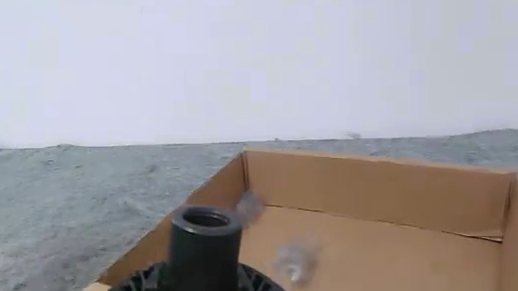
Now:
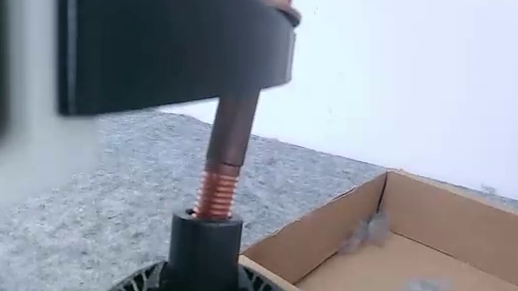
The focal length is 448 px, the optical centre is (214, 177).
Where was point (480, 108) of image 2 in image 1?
[321, 65]
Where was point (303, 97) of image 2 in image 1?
[166, 97]
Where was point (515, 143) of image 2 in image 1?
[360, 87]
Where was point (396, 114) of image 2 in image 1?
[252, 90]
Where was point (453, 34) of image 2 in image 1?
[274, 4]
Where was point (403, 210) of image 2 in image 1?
[265, 182]
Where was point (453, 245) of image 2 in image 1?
[316, 202]
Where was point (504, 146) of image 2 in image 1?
[352, 93]
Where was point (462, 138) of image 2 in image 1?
[315, 96]
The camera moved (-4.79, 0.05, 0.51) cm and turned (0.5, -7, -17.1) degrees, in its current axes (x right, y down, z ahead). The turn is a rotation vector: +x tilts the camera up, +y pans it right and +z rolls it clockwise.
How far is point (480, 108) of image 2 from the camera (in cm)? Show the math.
In image 1: (321, 65)
Lens distortion: small
Corrected for the turn = (321, 65) rotated by (-0.5, 7, 17.1) degrees = (409, 111)
Disparity in x = 409 - 480 = -71 px
Pixels from centre = 409 - 214 = 195 px
Depth = (focal length * move right - pixels from centre * move ahead) / disparity = (448 * (-4.79) - 195 * 0.51) / (-71) = (-2145.92 - 99.45) / (-71) = -2245.37 / (-71) = 31.6 cm
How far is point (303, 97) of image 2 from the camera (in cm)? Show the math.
In image 1: (166, 97)
Lens distortion: small
Corrected for the turn = (166, 97) rotated by (-0.5, 7, 17.1) degrees = (245, 99)
Disparity in x = 245 - 303 = -58 px
Pixels from centre = 245 - 214 = 31 px
Depth = (focal length * move right - pixels from centre * move ahead) / disparity = (448 * (-4.79) - 31 * 0.51) / (-58) = (-2145.92 - 15.81) / (-58) = -2161.73 / (-58) = 37.3 cm
